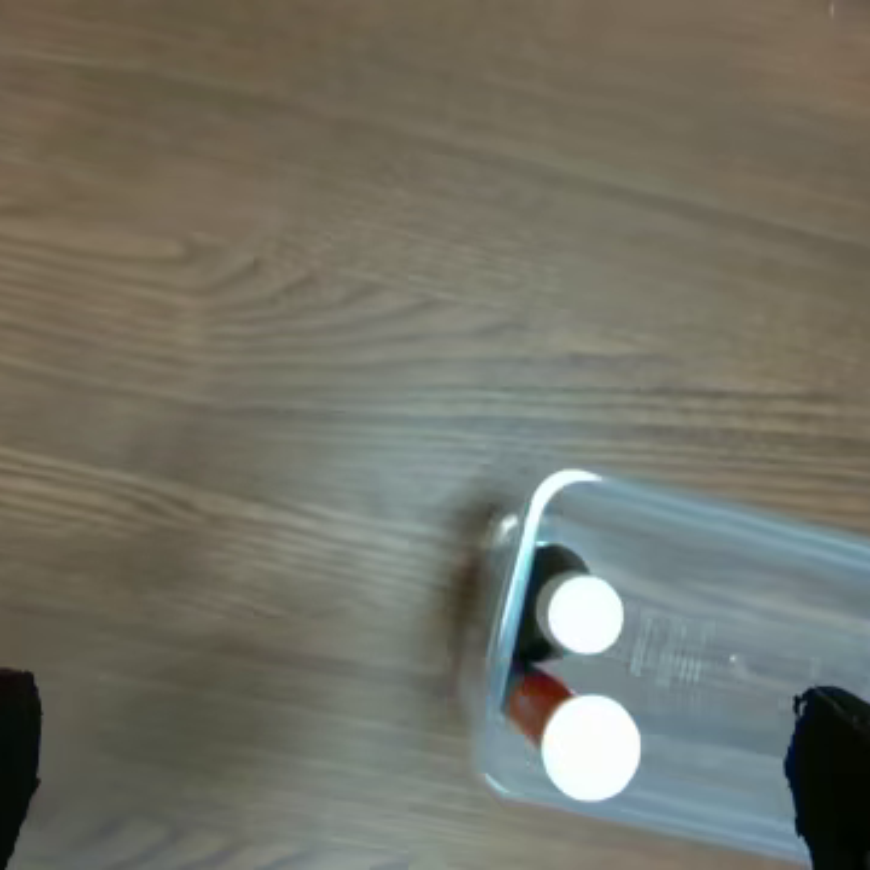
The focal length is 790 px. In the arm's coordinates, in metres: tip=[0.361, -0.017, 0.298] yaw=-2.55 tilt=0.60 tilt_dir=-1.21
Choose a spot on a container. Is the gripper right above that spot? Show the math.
Container: at (776, 607)
Going straight down, the gripper lands at: (314, 579)
Error right in the picture ~ 0.252 m
Error up in the picture ~ -0.014 m
Picture right, in the arm's axes = (cos(yaw), sin(yaw)) = (cos(-2.55), sin(-2.55)) = (-0.830, -0.558)
Picture up, in the arm's axes = (-sin(yaw), cos(yaw)) = (0.558, -0.830)
Move = error right * picture right + error up * picture up = 0.252 * (-0.830, -0.558) + (-0.014) * (0.558, -0.830) = (-0.217, -0.129) m
New position = tip + move = (0.361, -0.017) + (-0.217, -0.129) = (0.144, -0.146) m
Distance to move = sqrt((-0.217)**2 + (-0.129)**2) = 0.252 m
Lined up (within 0.02 m)? 0.252 >= 0.02, so no
